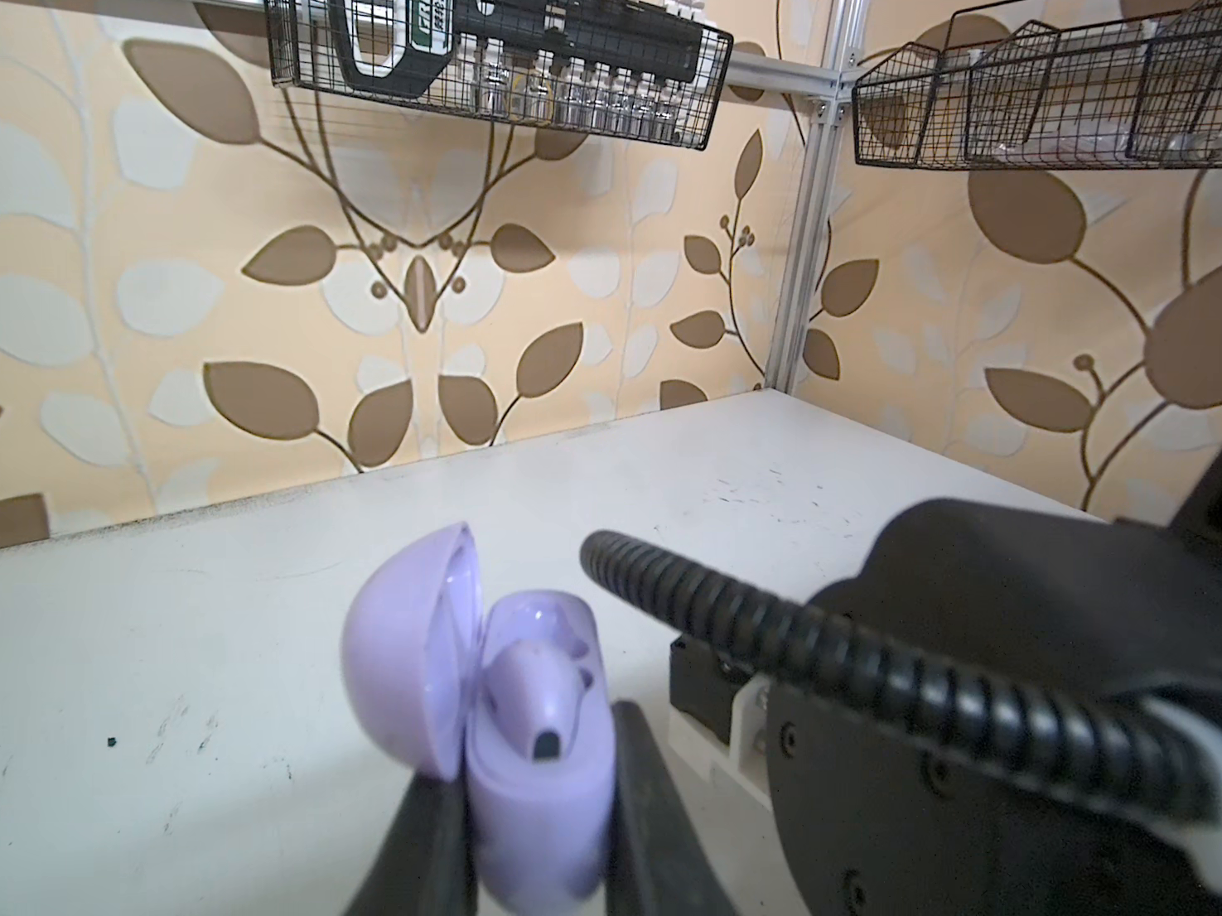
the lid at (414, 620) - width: 0.020 m
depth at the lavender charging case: 0.080 m
